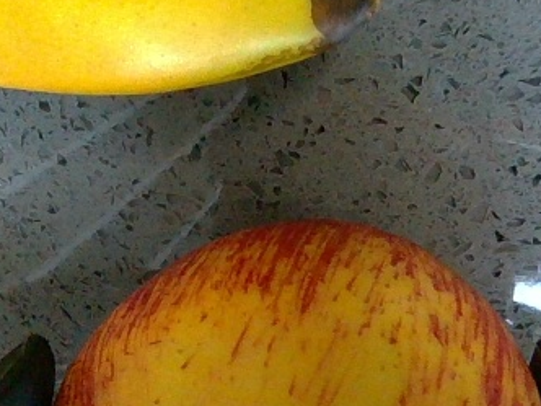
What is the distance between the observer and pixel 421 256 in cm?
9.5

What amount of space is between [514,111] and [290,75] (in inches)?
1.45

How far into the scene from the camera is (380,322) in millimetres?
77

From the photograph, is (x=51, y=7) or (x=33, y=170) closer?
(x=51, y=7)

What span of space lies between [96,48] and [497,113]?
0.210ft

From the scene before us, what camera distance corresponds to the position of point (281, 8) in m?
0.08

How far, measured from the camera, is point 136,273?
14.2 cm

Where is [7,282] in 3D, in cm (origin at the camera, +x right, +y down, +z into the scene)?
(-6.4, 2.0, 15.4)

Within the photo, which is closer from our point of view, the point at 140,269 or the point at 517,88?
the point at 517,88

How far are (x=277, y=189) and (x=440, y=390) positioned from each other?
0.06 m

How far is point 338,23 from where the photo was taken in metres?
0.09

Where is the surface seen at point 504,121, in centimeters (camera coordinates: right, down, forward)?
(3.8, -1.3, 10.8)

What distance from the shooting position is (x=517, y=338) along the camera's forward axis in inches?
4.88

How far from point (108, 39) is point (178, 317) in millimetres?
37

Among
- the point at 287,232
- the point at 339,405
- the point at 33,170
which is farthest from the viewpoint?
the point at 33,170

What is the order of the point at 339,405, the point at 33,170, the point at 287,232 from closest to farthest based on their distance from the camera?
the point at 339,405 < the point at 287,232 < the point at 33,170

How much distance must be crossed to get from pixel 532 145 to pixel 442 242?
23mm

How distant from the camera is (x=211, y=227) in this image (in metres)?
0.13

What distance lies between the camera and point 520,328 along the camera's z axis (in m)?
0.12

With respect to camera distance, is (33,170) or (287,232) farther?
(33,170)

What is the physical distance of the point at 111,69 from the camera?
87 millimetres

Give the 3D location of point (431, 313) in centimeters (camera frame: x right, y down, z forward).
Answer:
(2.0, 1.4, 8.1)
